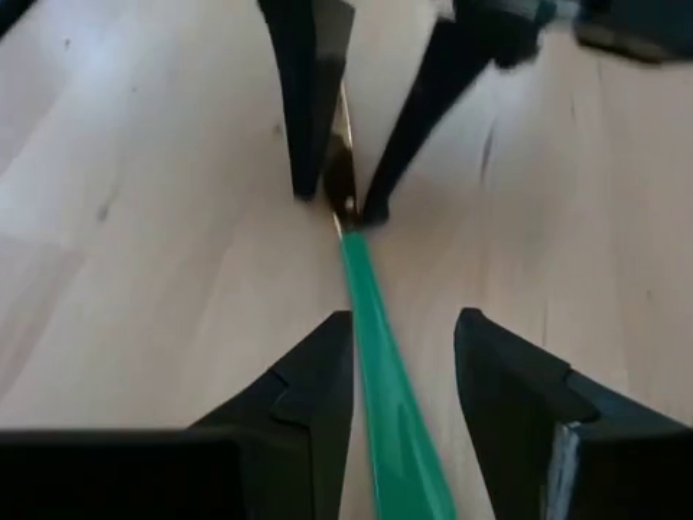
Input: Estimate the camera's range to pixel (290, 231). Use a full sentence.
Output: In camera coordinates, pixel (290, 231) has a depth of 17.3 cm.
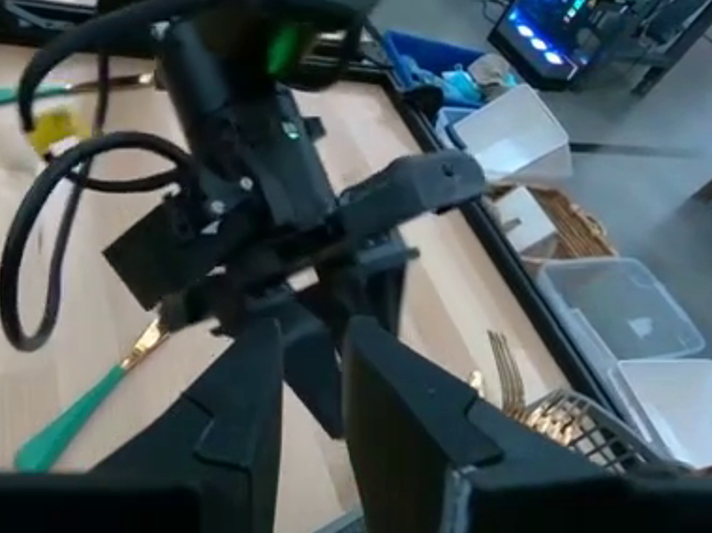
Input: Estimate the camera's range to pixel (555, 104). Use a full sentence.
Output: In camera coordinates, pixel (555, 104) has a depth of 322.3 cm.
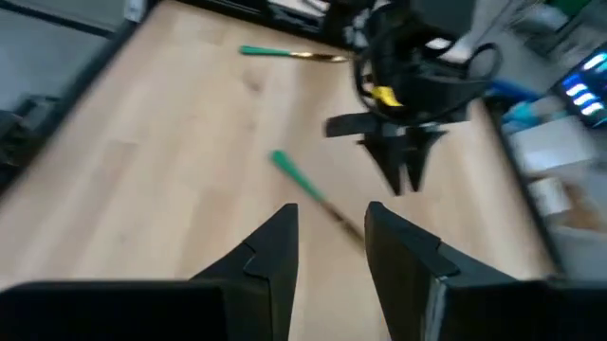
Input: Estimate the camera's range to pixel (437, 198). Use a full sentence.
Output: In camera coordinates, pixel (437, 198) has a depth of 49.0 cm.
